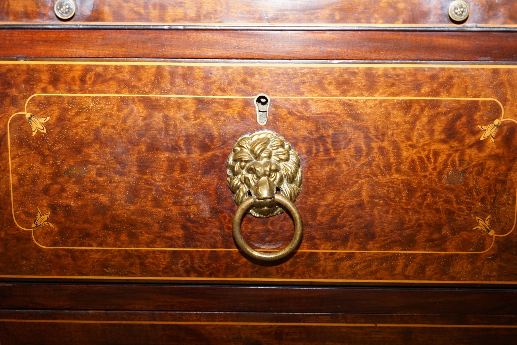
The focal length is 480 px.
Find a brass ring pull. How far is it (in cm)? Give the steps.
Position in the image: (274, 253)
Opposite edges: (233, 232), (303, 228)
Apparent size = √((303 - 233)² + (232 - 228)²) = 70 px
Physical size ≈ 5.4 cm
Distance from the camera = focal length · physical size / apparent size = 480 · 5.4 / 70 = 37.0 cm
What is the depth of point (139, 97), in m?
0.39
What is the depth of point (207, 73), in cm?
38.3
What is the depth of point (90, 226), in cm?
39.7
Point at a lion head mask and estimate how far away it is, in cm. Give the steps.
Position in the image: (263, 172)
Opposite edges: (255, 132), (272, 215)
Apparent size = √((272 - 255)² + (215 - 132)²) = 85 px
Physical size ≈ 6.7 cm
Distance from the camera = focal length · physical size / apparent size = 480 · 6.7 / 85 = 37.8 cm
